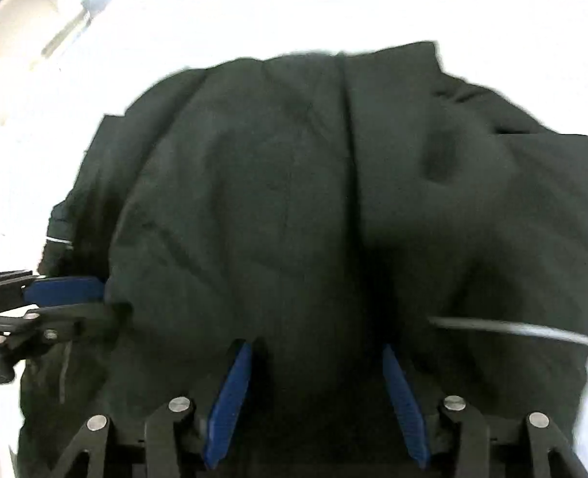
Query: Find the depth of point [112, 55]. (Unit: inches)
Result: 18.0 inches or so.
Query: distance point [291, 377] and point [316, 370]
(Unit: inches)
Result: It's about 0.4 inches.
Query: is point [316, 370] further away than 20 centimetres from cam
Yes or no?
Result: no
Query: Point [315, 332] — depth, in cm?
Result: I'd estimate 11.3 centimetres.
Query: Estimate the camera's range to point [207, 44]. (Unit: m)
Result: It's about 0.348 metres away.
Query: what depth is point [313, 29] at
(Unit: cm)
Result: Somewhere near 29.8 centimetres.
